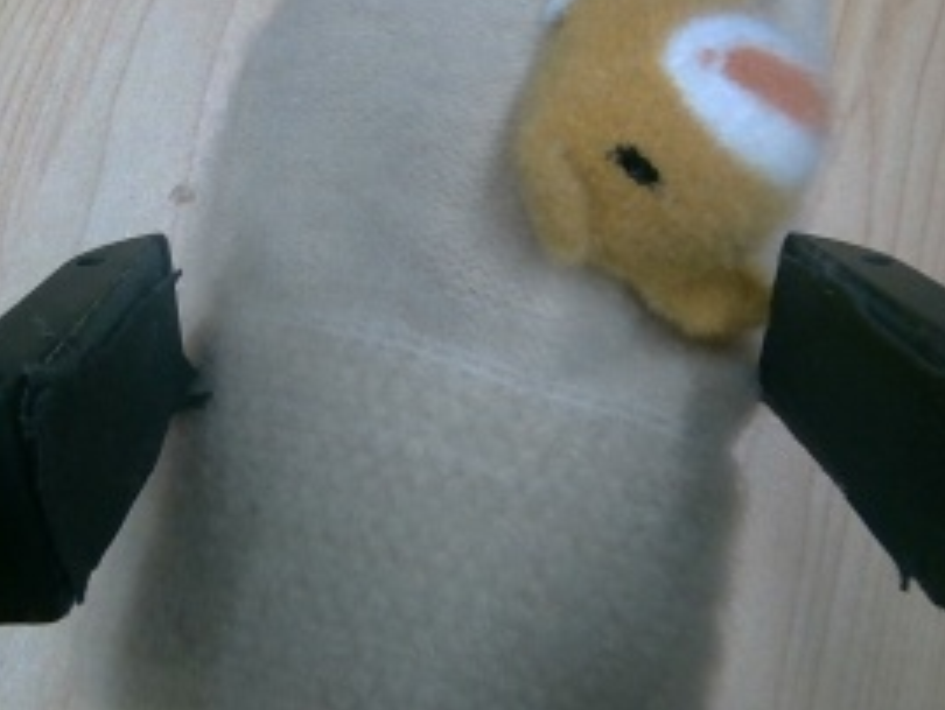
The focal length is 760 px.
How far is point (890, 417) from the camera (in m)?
0.076
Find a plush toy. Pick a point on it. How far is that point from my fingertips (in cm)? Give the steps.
Where the fingertips would meet: pixel (457, 261), depth ≈ 10.8 cm
Plush toy: pixel (673, 106), depth ≈ 8.2 cm
Ahead = object depth - fingertip depth = 8.2 - 10.8 = -2.6 cm
Right of the fingertips ≈ 2.2 cm
Down from the fingertips ≈ -1.6 cm
Distance = √(ahead² + right² + down²) = √((-2.6)² + 2.2² + (-1.6)²) = 3.8 cm
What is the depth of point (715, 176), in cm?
8.1
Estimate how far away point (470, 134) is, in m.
0.092
